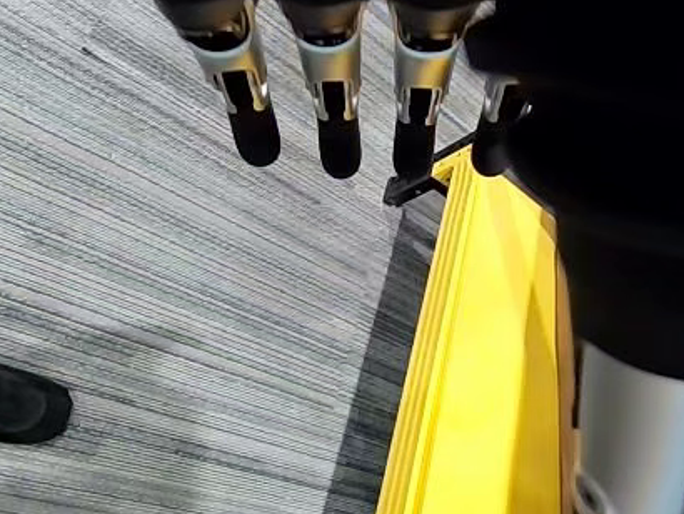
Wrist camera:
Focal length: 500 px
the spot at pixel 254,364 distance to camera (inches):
23.7
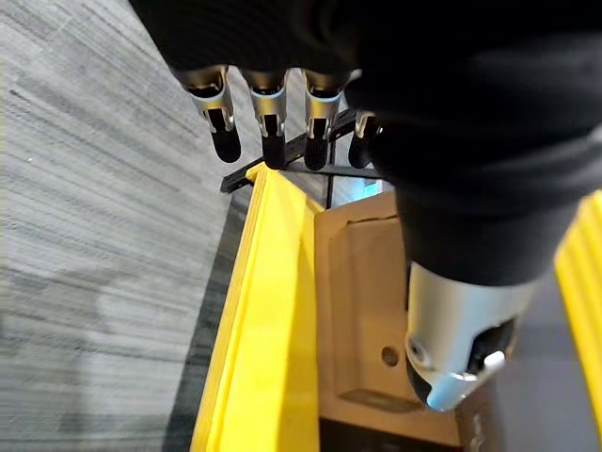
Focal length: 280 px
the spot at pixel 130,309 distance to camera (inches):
20.1
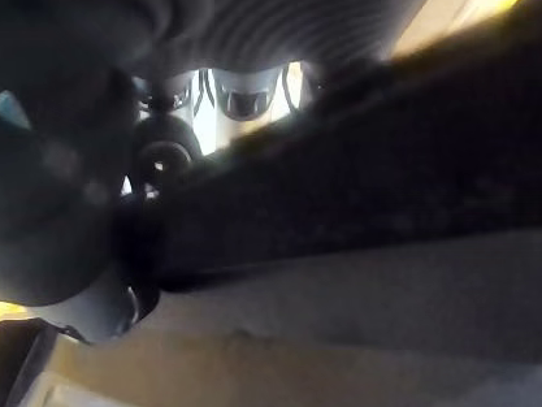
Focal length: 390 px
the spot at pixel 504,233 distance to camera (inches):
2.5
